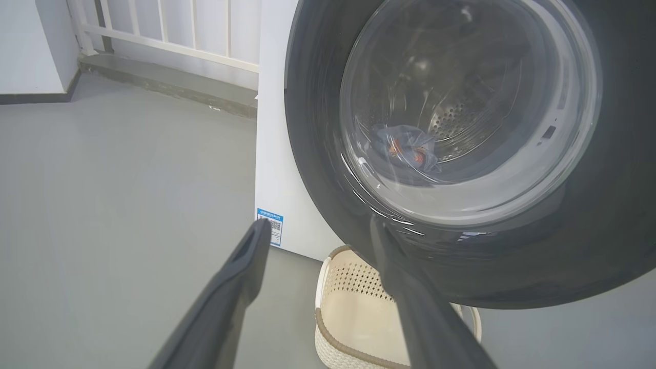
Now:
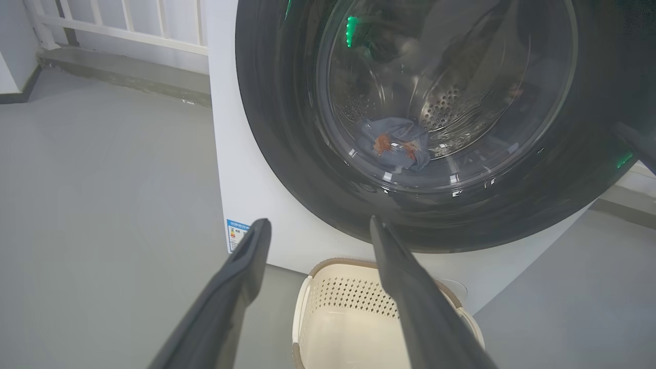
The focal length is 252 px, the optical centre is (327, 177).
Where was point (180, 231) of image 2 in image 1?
[213, 220]
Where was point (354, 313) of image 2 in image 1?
[365, 297]
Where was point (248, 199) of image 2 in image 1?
[277, 191]
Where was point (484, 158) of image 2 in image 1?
[480, 161]
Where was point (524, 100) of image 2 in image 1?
[512, 113]
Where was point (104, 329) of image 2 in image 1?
[152, 296]
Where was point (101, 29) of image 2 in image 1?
[137, 39]
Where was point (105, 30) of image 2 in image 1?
[141, 40]
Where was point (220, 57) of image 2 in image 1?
[269, 72]
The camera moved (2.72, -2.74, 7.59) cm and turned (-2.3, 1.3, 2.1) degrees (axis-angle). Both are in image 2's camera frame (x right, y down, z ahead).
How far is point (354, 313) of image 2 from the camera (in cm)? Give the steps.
Match in image 1: (365, 297)
Lens distortion: small
Corrected for the turn = (365, 297) rotated by (2.3, -1.3, -2.1) degrees = (363, 283)
Disparity in y = 283 - 313 = -30 px
Pixels from centre = 283 - 177 = 106 px
Depth = (focal length * move down - pixels from centre * move ahead) / disparity = (252 * (-2.74) - 106 * 7.59) / (-30) = (-690.48 - 804.54) / (-30) = -1495.02 / (-30) = 49.8 cm
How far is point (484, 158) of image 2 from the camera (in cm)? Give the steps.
Match in image 1: (480, 161)
Lens distortion: small
Corrected for the turn = (480, 161) rotated by (2.3, -1.3, -2.1) degrees = (472, 146)
Disparity in x = 472 - 484 = -12 px
Pixels from centre = 472 - 327 = 145 px
Depth = (focal length * move right - pixels from centre * move ahead) / disparity = (252 * 2.72 - 145 * 7.59) / (-12) = (685.44 - 1100.55) / (-12) = -415.11 / (-12) = 34.6 cm
